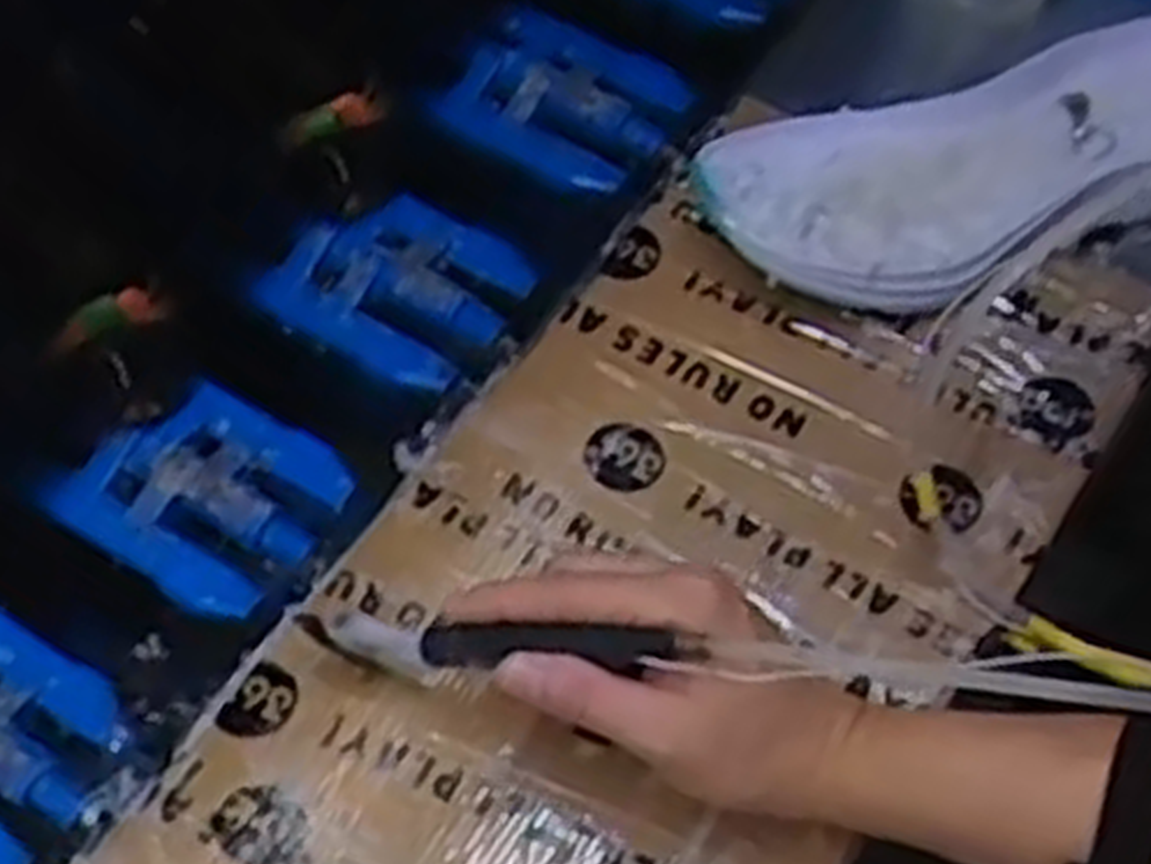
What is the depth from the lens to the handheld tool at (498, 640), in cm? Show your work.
Edge pixels: (318, 640), (699, 655)
Physical size parallel to the image plane ≈ 13.9 cm
Size in pixels = √((699 − 318)² + (655 − 640)²) = 381 px
Focal length ≈ 1590 px
Depth = focal length × physical size / size in pixels = 1590 × 13.9 / 381 = 58.0 cm
